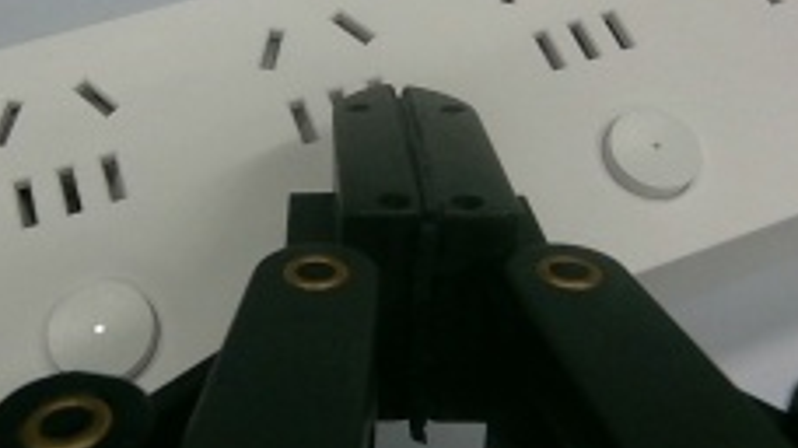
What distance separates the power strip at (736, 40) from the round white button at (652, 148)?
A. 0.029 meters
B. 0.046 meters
A
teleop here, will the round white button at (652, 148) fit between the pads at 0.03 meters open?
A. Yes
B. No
A
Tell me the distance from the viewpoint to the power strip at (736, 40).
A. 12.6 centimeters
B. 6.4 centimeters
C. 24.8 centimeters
A
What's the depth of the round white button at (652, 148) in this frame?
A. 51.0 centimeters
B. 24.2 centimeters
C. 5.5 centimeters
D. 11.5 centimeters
D
